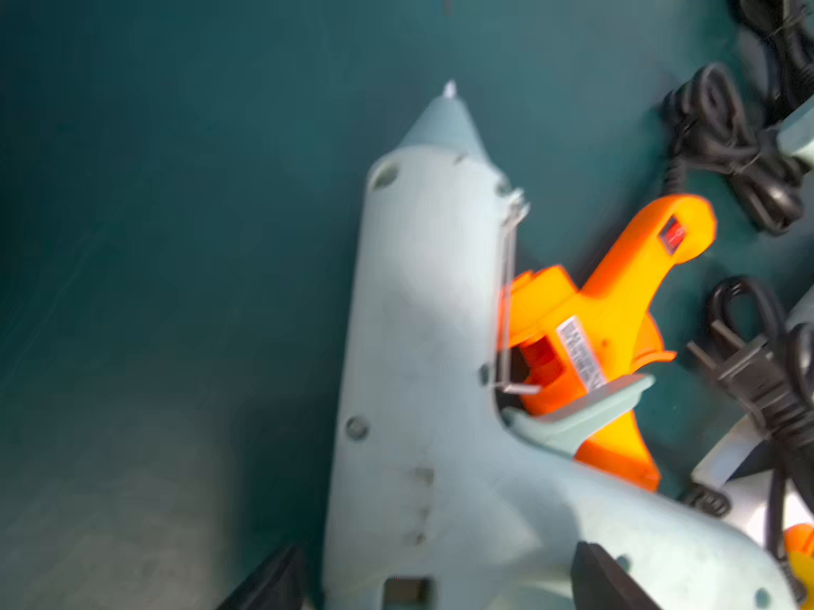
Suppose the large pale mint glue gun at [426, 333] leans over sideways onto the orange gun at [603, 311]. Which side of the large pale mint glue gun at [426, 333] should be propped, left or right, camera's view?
Right.

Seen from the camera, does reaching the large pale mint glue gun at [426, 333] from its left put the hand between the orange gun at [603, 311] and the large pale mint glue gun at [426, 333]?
No.

